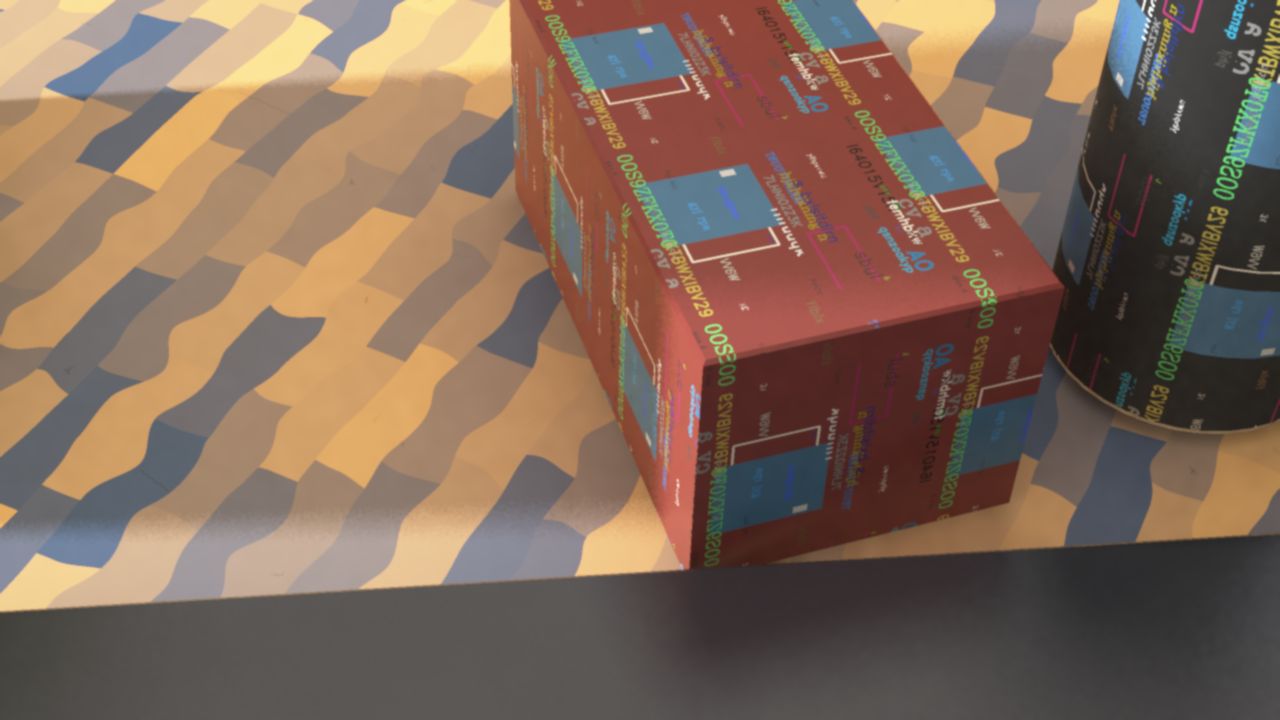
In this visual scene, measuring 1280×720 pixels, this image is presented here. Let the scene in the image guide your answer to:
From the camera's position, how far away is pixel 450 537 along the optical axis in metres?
0.383

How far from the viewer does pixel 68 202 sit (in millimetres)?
459

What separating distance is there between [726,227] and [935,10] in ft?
0.668

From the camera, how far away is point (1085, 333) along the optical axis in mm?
406

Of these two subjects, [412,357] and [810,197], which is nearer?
[810,197]

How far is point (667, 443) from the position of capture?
0.367 meters

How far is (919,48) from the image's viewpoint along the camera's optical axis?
51.7 centimetres

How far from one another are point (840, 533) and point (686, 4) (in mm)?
128

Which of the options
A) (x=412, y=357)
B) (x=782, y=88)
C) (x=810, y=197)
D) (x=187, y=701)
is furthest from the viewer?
(x=412, y=357)

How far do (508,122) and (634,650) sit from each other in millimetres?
188

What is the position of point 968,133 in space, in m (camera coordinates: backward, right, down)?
(-0.489, 0.090, -0.062)

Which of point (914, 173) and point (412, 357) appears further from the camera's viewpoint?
point (412, 357)

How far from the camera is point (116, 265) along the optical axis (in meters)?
0.442

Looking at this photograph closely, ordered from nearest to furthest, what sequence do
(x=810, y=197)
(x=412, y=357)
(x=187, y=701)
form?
(x=187, y=701)
(x=810, y=197)
(x=412, y=357)

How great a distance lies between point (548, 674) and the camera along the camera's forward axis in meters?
0.344

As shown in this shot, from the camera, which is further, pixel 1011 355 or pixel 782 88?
pixel 782 88

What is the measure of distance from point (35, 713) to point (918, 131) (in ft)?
0.698

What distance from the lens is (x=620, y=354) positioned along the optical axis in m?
0.391

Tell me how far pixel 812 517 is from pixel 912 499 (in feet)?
0.077

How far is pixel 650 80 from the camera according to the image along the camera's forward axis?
39.2 centimetres

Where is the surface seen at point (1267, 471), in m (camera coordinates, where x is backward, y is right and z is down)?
(-0.402, 0.141, 0.025)

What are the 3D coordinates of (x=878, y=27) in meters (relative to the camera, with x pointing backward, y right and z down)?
(-0.524, 0.070, -0.098)

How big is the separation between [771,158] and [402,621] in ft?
0.399
